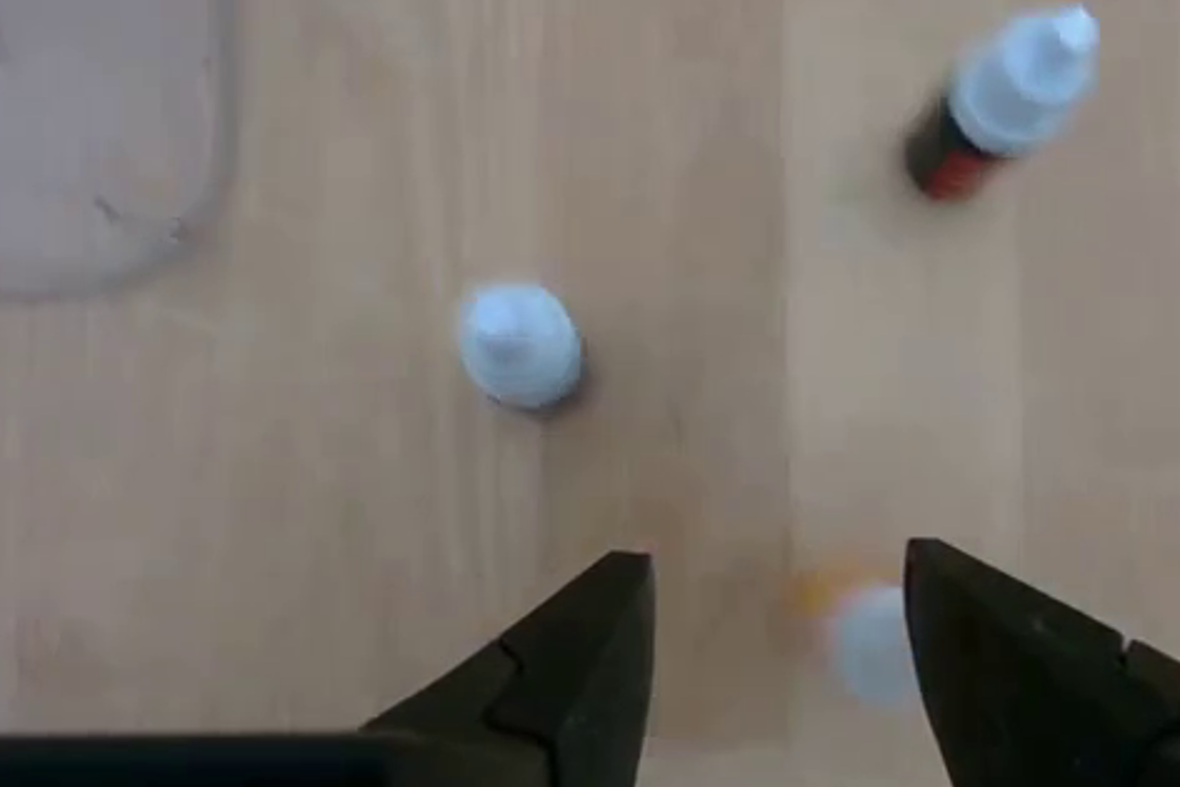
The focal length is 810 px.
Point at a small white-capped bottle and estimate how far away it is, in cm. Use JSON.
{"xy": [1018, 86], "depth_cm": 12.3}
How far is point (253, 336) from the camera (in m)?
0.146
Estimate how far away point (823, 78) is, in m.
0.161
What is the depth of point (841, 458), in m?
0.159
